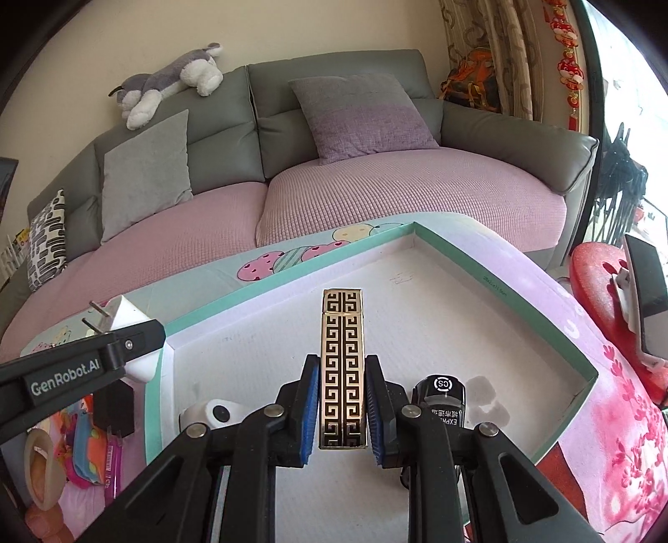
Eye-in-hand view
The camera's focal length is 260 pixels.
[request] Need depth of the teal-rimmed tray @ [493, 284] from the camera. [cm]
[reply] 18.5
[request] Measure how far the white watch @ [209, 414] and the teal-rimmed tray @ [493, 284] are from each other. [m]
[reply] 0.218
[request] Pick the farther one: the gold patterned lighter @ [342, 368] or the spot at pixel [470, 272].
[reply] spot at pixel [470, 272]
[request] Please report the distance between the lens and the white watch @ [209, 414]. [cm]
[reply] 10.7
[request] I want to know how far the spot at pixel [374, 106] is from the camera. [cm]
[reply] 65.1
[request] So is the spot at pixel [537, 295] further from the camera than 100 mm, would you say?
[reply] yes
